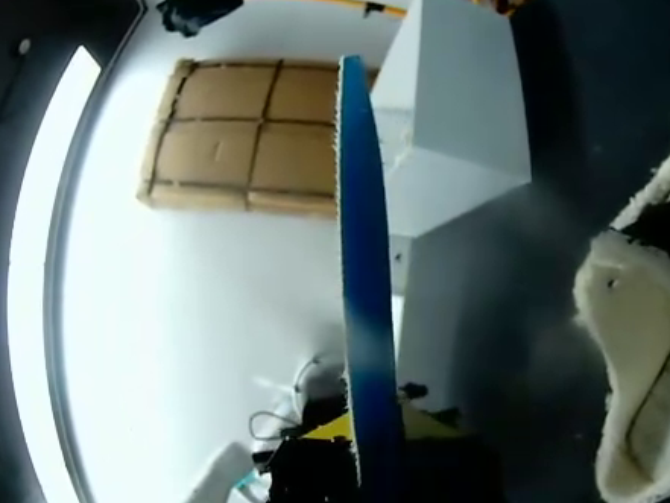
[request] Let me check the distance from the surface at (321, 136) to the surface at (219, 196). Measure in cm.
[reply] About 52.5 centimetres.
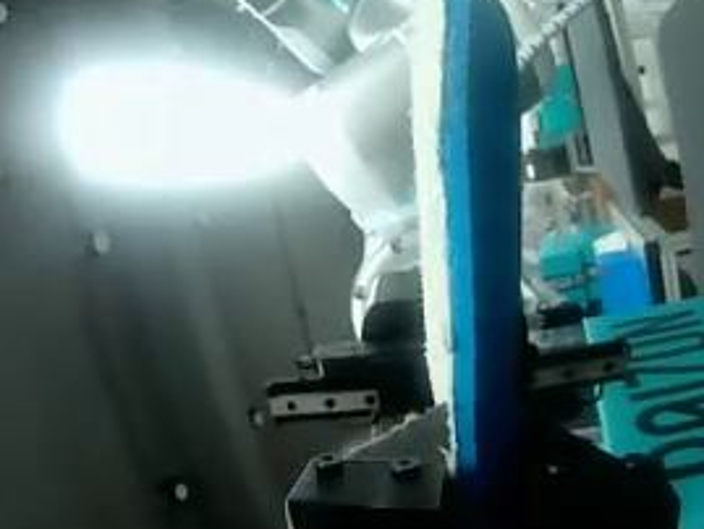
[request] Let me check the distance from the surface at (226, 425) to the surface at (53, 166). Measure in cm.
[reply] About 148.2 centimetres.
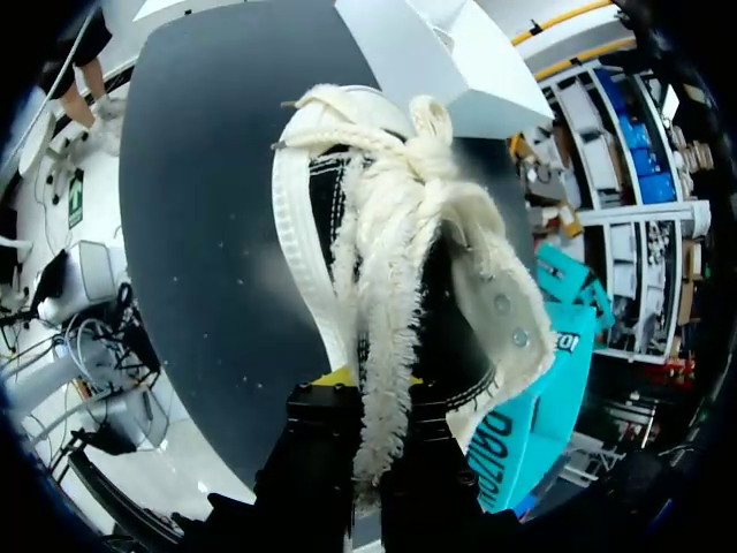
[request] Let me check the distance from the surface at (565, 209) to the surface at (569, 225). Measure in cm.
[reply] About 11.8 centimetres.
